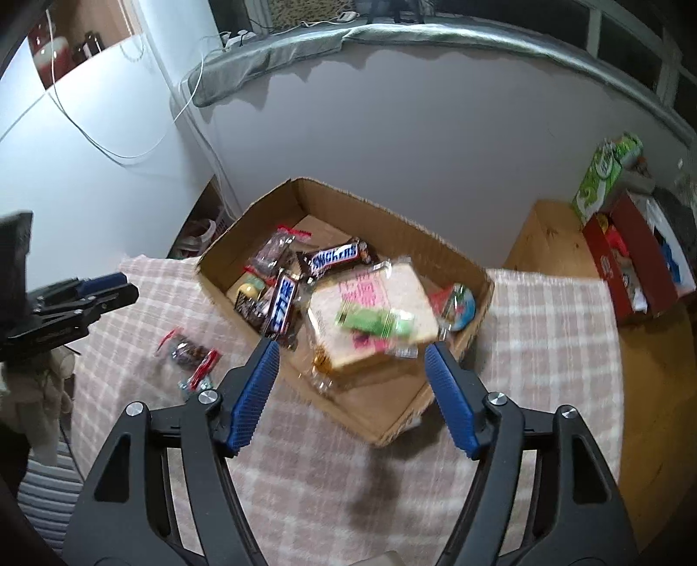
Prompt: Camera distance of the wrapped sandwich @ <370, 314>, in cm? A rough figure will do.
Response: 22 centimetres

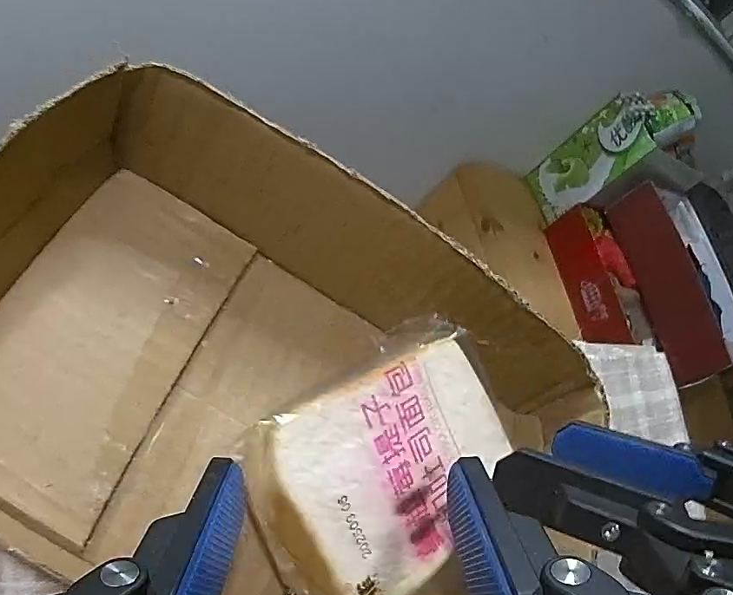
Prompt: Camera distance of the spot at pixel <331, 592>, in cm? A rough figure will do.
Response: 15 centimetres

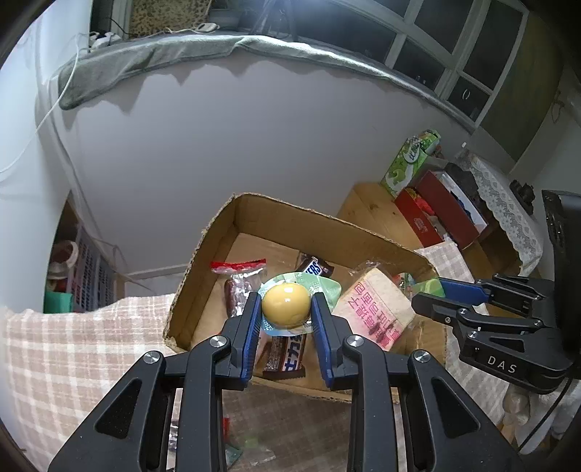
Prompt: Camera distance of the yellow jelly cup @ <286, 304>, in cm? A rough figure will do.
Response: 11 centimetres

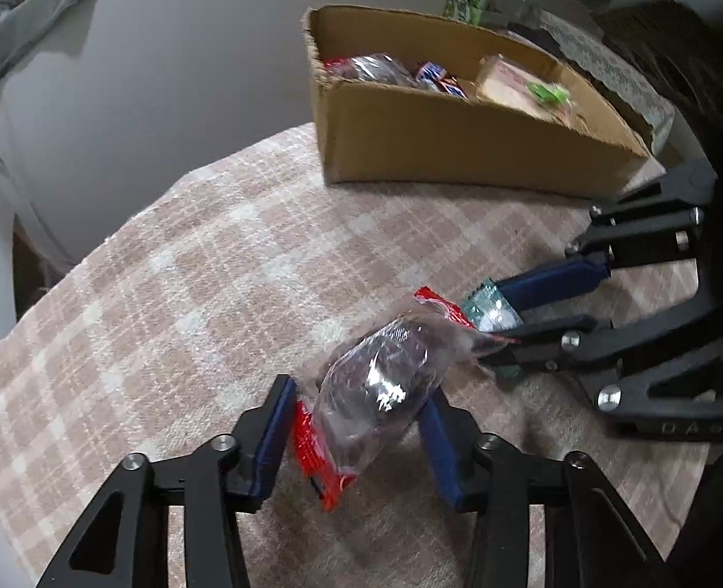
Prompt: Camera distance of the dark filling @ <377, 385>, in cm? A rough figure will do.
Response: 9 centimetres

